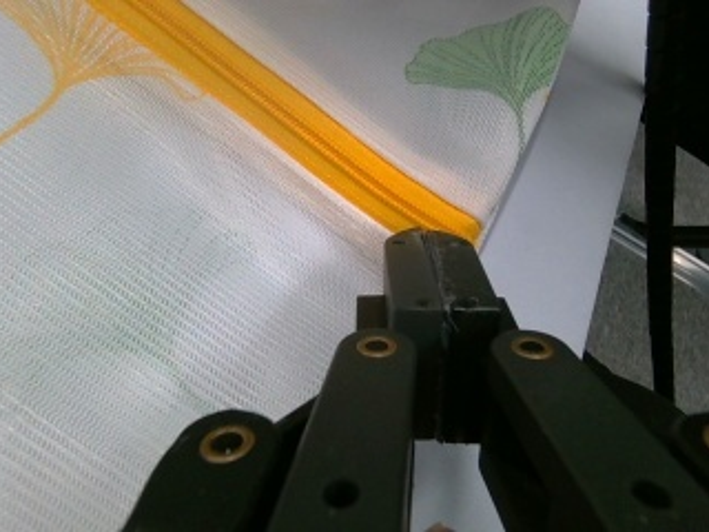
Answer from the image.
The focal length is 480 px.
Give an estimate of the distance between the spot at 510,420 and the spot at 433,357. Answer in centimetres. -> 1.7
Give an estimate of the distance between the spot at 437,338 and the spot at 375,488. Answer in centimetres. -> 3.1
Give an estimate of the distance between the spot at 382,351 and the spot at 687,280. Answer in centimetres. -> 116.3
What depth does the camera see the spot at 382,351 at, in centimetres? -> 7.2
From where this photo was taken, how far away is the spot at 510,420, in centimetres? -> 6.2
